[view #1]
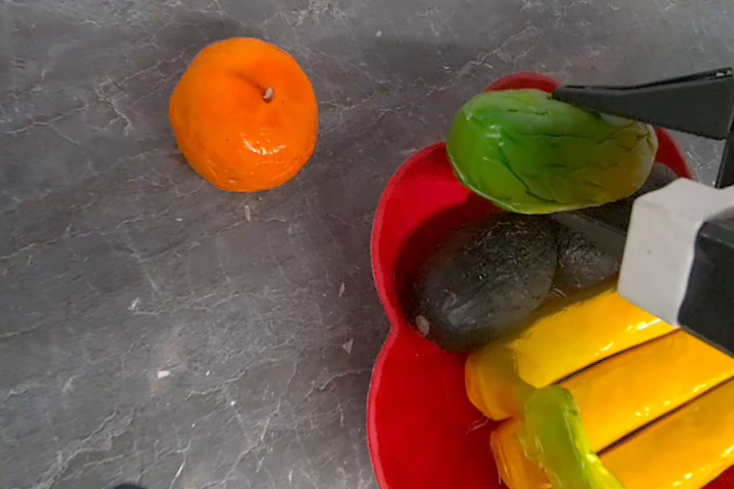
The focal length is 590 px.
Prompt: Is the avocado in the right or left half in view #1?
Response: right

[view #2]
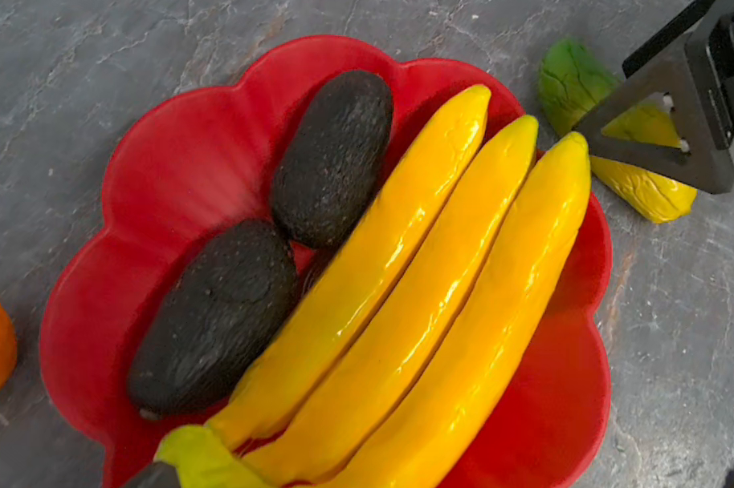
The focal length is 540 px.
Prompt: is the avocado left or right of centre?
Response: left

